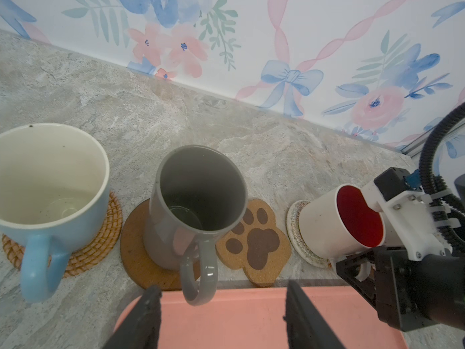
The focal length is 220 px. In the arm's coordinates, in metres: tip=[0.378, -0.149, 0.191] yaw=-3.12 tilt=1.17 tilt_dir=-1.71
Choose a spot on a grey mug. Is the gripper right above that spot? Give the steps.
Grey mug: pixel (199, 193)
Going straight down, the gripper lands at: (154, 335)
Error right in the picture ≈ 0.022 m
Error up in the picture ≈ 0.122 m
Picture right, in the arm's axes = (cos(yaw), sin(yaw)) = (cos(-3.12), sin(-3.12)) = (-1.000, -0.022)
Picture up, in the arm's axes = (-sin(yaw), cos(yaw)) = (0.022, -1.000)
Move = error right * picture right + error up * picture up = 0.022 * (-1.000, -0.022) + 0.122 * (0.022, -1.000) = (-0.019, -0.122) m
Target = tip + move = (0.378, -0.149) + (-0.019, -0.122) = (0.359, -0.271) m
Length of the move = sqrt((-0.019)^2 + (-0.122)^2) = 0.123 m
Lined up (within 0.02 m)? 0.123 >= 0.02, so no
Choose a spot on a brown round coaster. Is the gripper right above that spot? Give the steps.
Brown round coaster: pixel (86, 258)
Going straight down, the gripper lands at: (154, 335)
Error right in the picture ≈ -0.080 m
Error up in the picture ≈ 0.060 m
Picture right, in the arm's axes = (cos(yaw), sin(yaw)) = (cos(-3.12), sin(-3.12)) = (-1.000, -0.022)
Picture up, in the arm's axes = (-sin(yaw), cos(yaw)) = (0.022, -1.000)
Move = error right * picture right + error up * picture up = -0.080 * (-1.000, -0.022) + 0.060 * (0.022, -1.000) = (0.081, -0.058) m
Target = tip + move = (0.378, -0.149) + (0.081, -0.058) = (0.459, -0.207) m
Length of the move = sqrt(0.081^2 + (-0.058)^2) = 0.100 m
Lined up (within 0.02 m)? 0.100 >= 0.02, so no
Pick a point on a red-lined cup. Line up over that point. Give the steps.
Red-lined cup: pixel (341, 226)
Going straight down, the gripper lands at: (154, 335)
Error right in the picture ≈ 0.202 m
Error up in the picture ≈ 0.102 m
Picture right, in the arm's axes = (cos(yaw), sin(yaw)) = (cos(-3.12), sin(-3.12)) = (-1.000, -0.022)
Picture up, in the arm's axes = (-sin(yaw), cos(yaw)) = (0.022, -1.000)
Move = error right * picture right + error up * picture up = 0.202 * (-1.000, -0.022) + 0.102 * (0.022, -1.000) = (-0.200, -0.106) m
Target = tip + move = (0.378, -0.149) + (-0.200, -0.106) = (0.178, -0.255) m
Length of the move = sqrt((-0.200)^2 + (-0.106)^2) = 0.226 m
Lined up already (within 0.02 m)? 0.226 >= 0.02, so no
